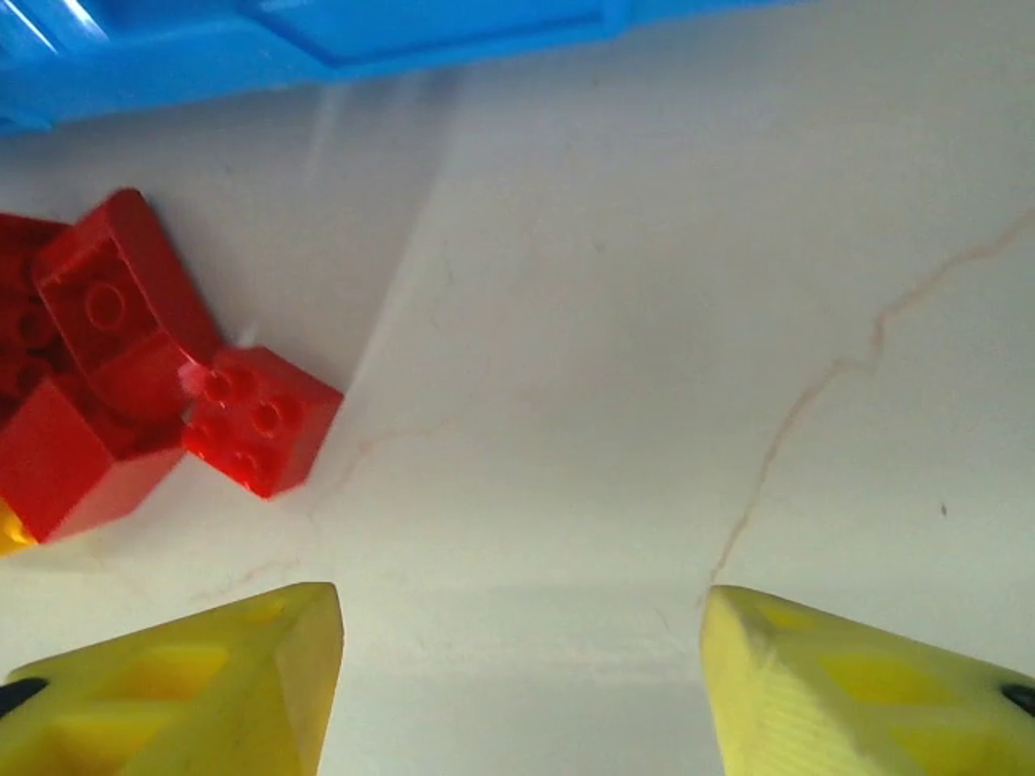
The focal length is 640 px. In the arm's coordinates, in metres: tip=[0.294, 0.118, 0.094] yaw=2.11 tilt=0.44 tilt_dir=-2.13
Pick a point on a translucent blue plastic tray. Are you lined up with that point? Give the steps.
Translucent blue plastic tray: at (76, 57)
Spot straight below the gripper: (584, 488)
Error right in the image ~ -0.103 m
Error up in the image ~ 0.099 m
Image right, in the arm's axes = (cos(yaw), sin(yaw)) = (cos(2.11), sin(2.11)) = (-0.513, 0.858)
Image up, in the arm's axes = (-sin(yaw), cos(yaw)) = (-0.858, -0.513)
Move = error right * image right + error up * image up = -0.103 * (-0.513, 0.858) + 0.099 * (-0.858, -0.513) = (-0.032, -0.139) m
Goal = tip + move = (0.294, 0.118) + (-0.032, -0.139) = (0.262, -0.021) m
Length of the move = sqrt((-0.032)**2 + (-0.139)**2) = 0.143 m
Lined up (within 0.02 m)? 0.143 >= 0.02, so no
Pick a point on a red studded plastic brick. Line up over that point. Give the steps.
Red studded plastic brick: at (264, 413)
Spot straight below the gripper: (584, 488)
Error right in the image ~ -0.082 m
Error up in the image ~ 0.020 m
Image right, in the arm's axes = (cos(yaw), sin(yaw)) = (cos(2.11), sin(2.11)) = (-0.513, 0.858)
Image up, in the arm's axes = (-sin(yaw), cos(yaw)) = (-0.858, -0.513)
Move = error right * image right + error up * image up = -0.082 * (-0.513, 0.858) + 0.020 * (-0.858, -0.513) = (0.025, -0.081) m
Goal = tip + move = (0.294, 0.118) + (0.025, -0.081) = (0.319, 0.037) m
Length of the move = sqrt(0.025**2 + (-0.081)**2) = 0.085 m
Already lined up (within 0.02 m)? 0.085 >= 0.02, so no
